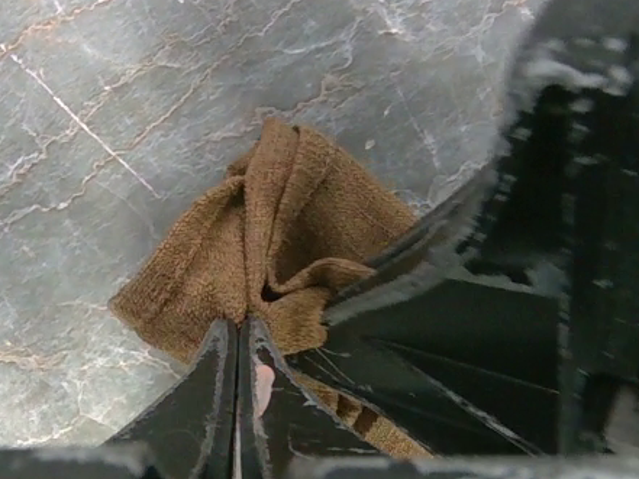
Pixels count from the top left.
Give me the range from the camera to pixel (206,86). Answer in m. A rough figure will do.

That's 0.19 meters.

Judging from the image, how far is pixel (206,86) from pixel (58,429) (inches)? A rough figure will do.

I'd say 4 inches.

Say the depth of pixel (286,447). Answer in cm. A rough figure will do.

The camera is 8 centimeters from pixel (286,447).

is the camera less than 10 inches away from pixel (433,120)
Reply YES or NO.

YES

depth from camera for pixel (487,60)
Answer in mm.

Close to 212 millimeters.

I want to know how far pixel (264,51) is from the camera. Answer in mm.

Somewhere near 197 millimeters.

